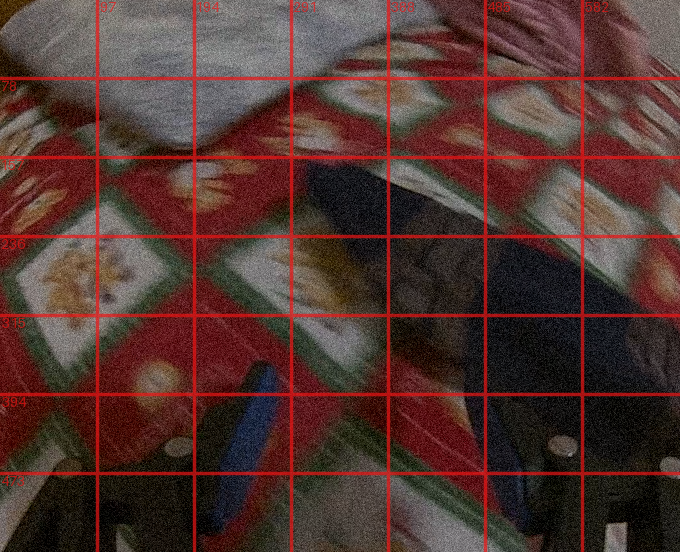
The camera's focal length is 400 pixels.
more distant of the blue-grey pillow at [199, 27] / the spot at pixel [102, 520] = blue-grey pillow at [199, 27]
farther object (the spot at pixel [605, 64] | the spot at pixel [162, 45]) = spot at pixel [605, 64]
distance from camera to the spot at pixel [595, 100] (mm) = 339
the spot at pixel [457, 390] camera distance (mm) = 149
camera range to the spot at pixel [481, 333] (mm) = 156
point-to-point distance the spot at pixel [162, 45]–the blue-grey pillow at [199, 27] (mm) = 28
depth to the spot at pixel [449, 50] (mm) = 353
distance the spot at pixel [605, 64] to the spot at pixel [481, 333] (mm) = 474
